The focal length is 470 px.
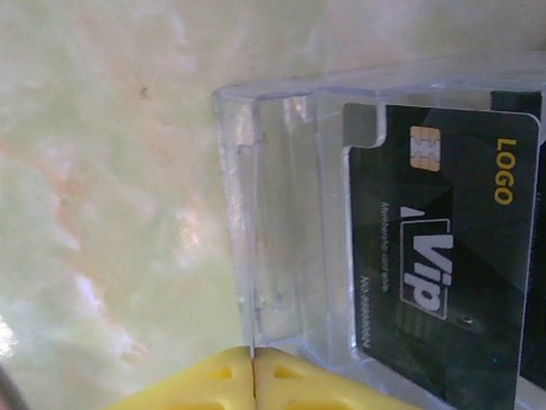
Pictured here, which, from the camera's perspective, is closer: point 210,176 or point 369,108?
point 369,108

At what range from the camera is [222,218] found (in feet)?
0.539

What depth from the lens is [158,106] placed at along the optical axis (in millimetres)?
146

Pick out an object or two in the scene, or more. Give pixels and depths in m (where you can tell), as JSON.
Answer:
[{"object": "clear tray", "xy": [271, 221]}, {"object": "credit cards", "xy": [445, 259], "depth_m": 0.122}]

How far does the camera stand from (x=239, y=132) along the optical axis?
0.156m

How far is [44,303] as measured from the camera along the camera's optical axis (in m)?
0.155

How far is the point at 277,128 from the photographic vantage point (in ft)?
0.517

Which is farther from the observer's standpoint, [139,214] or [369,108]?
[139,214]

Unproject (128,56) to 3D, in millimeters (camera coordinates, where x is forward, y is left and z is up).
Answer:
(139, 44, 46)

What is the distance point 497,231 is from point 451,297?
2.4 centimetres

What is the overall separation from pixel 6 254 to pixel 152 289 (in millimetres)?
50

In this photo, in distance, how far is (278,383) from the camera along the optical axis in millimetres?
76

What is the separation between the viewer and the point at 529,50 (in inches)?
7.02

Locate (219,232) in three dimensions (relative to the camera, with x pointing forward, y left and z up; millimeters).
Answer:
(165, 19, -10)

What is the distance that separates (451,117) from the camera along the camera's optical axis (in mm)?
109

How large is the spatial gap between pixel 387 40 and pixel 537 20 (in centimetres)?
6.2

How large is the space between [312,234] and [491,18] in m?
0.102

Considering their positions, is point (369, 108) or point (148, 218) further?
point (148, 218)
